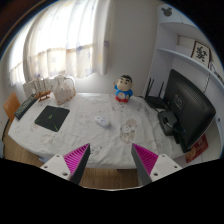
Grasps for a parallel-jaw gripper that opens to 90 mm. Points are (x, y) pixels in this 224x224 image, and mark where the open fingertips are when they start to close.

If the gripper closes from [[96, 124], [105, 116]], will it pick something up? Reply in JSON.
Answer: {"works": true}

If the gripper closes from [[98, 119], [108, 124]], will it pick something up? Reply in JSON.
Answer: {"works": false, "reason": "too_narrow"}

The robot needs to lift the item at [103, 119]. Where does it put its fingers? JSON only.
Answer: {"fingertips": [[96, 124], [107, 118]]}

